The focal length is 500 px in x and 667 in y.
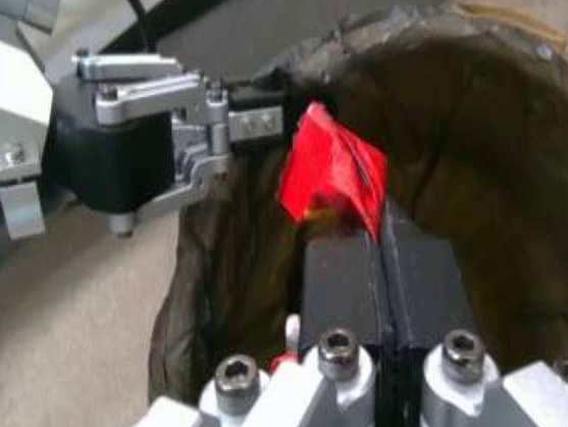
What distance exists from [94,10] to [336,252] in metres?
0.711

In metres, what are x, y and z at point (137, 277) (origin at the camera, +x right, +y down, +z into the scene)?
(-0.226, 0.074, 0.796)

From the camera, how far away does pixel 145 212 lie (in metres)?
0.239

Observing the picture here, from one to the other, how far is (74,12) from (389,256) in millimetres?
706

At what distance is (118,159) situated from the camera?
0.738 ft

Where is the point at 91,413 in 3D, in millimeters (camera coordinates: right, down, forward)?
(-258, 202, 690)

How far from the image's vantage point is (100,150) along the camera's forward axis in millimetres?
223

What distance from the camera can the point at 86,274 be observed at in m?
0.830

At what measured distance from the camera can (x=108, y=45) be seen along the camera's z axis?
80.3cm

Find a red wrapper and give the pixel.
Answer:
(334, 180)

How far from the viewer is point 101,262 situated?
83.6 cm

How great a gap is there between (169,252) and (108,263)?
4.20 inches

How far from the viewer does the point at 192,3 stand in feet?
2.813

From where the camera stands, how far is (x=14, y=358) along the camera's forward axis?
30.33 inches
